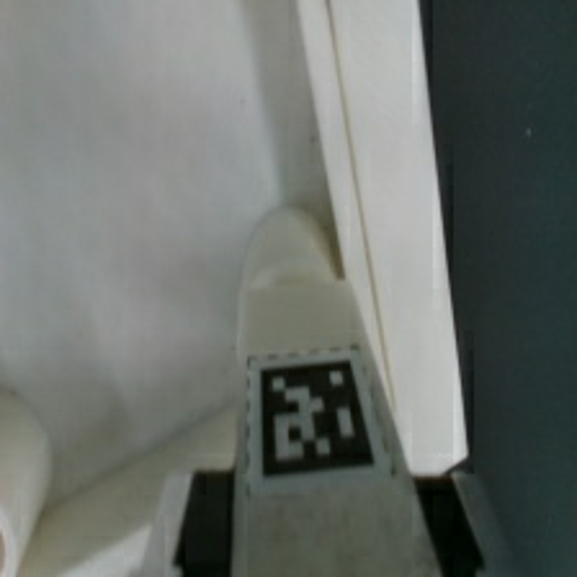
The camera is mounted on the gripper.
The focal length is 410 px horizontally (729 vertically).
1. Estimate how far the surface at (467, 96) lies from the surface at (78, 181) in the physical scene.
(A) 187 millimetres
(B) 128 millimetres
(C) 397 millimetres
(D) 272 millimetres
(B)
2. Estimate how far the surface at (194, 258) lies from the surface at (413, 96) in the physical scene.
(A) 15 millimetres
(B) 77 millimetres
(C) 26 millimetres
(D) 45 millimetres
(B)
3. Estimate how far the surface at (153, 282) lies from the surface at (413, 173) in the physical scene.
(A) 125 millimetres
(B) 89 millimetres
(B)
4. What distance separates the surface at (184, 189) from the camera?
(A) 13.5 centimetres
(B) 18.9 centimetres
(A)
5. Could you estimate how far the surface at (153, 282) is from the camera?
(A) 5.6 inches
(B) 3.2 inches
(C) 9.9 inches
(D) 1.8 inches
(A)
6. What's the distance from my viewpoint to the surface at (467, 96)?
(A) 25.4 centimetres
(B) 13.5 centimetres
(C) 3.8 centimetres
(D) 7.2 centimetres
(B)
